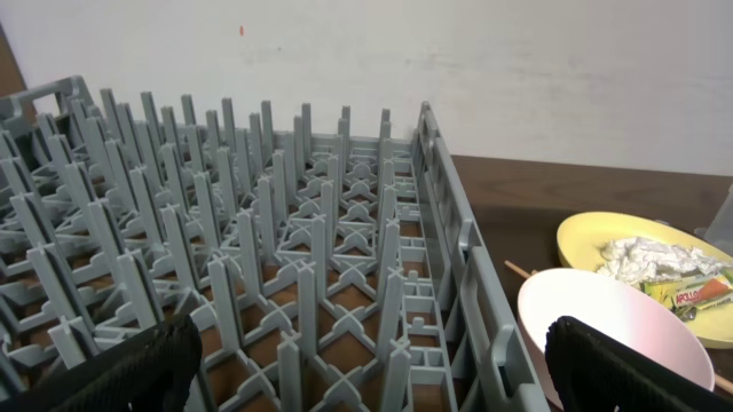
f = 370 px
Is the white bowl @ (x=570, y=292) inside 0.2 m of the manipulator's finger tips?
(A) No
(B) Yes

A

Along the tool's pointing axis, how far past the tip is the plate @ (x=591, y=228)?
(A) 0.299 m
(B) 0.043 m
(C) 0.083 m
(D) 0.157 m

A

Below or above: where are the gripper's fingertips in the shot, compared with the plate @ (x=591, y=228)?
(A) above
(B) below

B

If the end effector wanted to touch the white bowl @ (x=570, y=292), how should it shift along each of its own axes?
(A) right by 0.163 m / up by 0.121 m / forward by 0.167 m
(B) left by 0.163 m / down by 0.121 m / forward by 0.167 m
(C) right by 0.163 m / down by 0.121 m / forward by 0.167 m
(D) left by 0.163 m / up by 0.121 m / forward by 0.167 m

C

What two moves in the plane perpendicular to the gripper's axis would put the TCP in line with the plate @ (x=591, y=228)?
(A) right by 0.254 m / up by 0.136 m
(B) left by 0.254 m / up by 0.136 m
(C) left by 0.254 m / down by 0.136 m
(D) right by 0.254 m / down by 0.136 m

D

